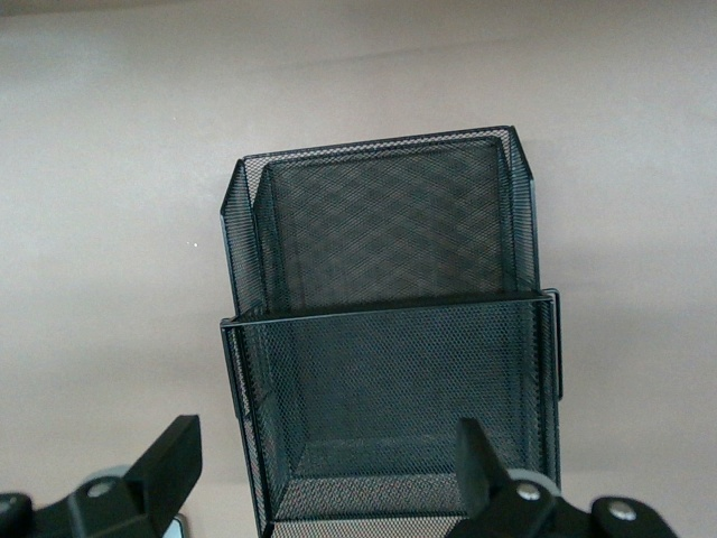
lens-to-surface at (404, 185) distance (inches): 17.8
the surface at (139, 126) depth from viewpoint (inches): 18.5
camera-to-surface at (316, 267) distance (inches): 18.6
the surface at (270, 359) z-depth (inches): 16.7
the surface at (270, 359) distance from the surface at (316, 267) (inches): 4.3
the surface at (625, 202) depth estimate (inches): 17.1
Distance (the surface at (404, 185), the surface at (139, 126)) (inches): 11.7
the surface at (596, 36) distance from lens (inches): 16.3
